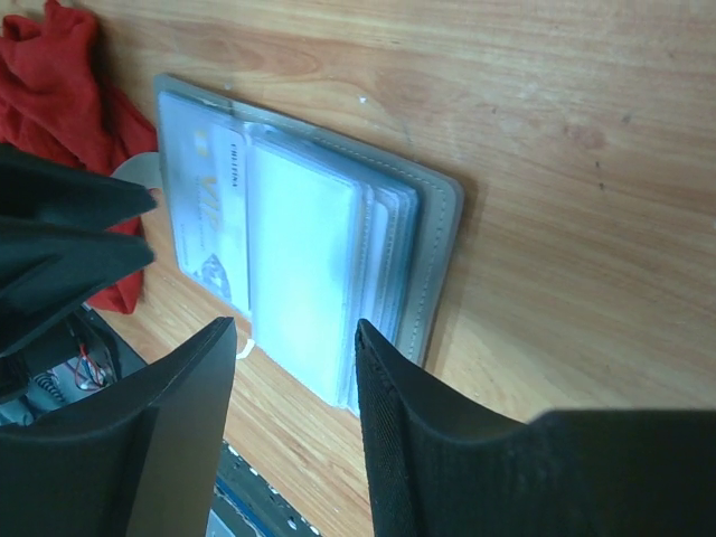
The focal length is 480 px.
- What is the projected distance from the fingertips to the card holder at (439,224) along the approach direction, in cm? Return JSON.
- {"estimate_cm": 1.4}
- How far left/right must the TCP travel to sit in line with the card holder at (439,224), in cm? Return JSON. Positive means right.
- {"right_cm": 4.2}
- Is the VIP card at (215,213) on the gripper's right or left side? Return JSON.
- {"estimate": "left"}
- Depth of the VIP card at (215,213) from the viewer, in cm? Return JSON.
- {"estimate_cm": 21.1}
